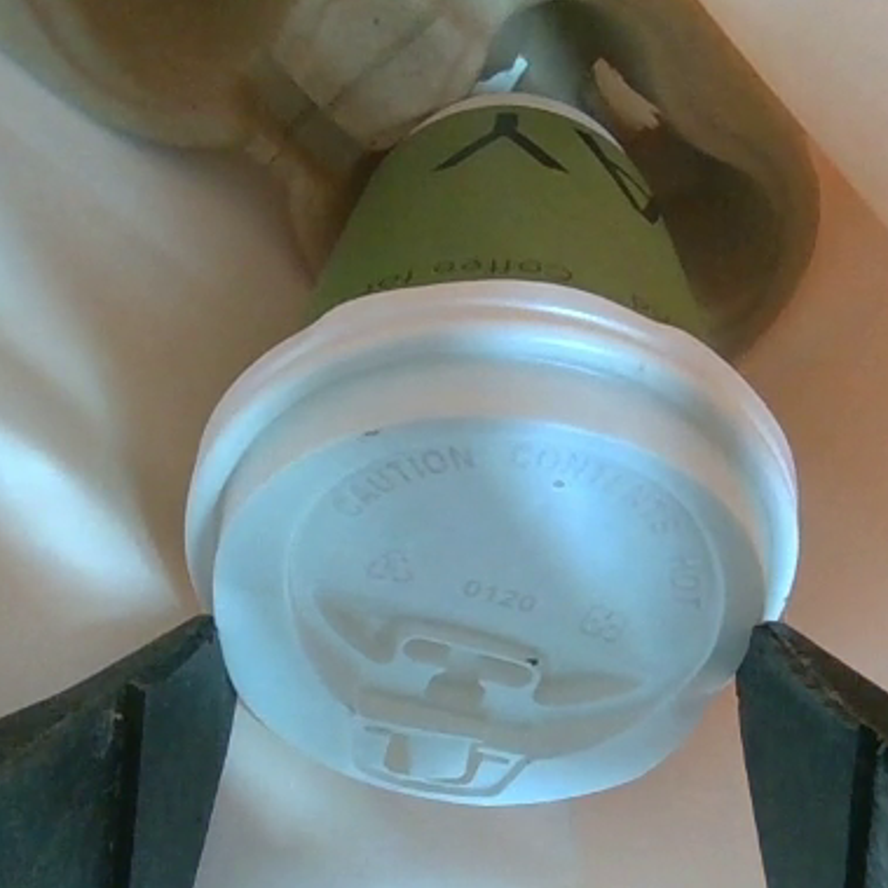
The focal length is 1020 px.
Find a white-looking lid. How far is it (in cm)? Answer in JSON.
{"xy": [495, 479], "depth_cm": 11.9}
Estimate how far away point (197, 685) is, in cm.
13.0
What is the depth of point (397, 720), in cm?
14.2
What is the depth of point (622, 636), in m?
0.13
